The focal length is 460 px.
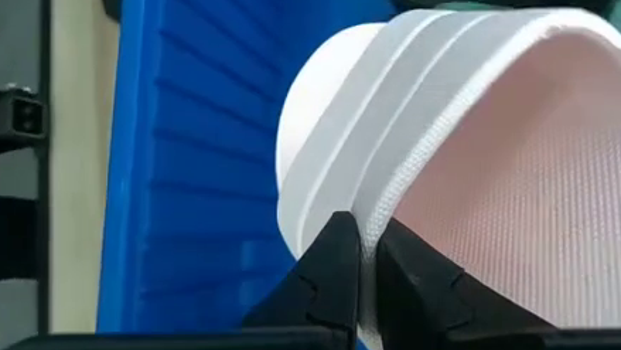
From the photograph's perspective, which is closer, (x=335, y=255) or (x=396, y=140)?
(x=335, y=255)

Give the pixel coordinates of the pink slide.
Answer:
[367, 248]

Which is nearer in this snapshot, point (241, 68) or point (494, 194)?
point (494, 194)

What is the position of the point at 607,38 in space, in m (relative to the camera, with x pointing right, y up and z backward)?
(0.075, 0.034, -0.111)

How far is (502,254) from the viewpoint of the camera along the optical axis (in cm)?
15.7

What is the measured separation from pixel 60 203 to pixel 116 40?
203mm

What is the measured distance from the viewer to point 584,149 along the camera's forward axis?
5.73 inches

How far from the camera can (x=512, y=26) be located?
0.102 metres

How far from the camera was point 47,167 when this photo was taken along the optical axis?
0.567m

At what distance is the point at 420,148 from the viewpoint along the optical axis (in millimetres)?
96

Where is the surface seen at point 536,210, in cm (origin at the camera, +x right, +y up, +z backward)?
(7.7, -1.2, -15.5)

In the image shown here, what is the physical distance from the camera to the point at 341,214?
10.3 cm

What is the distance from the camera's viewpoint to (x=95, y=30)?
1.848ft

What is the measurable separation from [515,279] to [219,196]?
25.2 cm

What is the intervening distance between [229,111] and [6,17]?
6.360 ft

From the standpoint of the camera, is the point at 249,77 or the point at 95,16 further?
the point at 95,16

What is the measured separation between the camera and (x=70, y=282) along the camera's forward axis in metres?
0.541

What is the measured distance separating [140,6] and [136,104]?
6.3cm
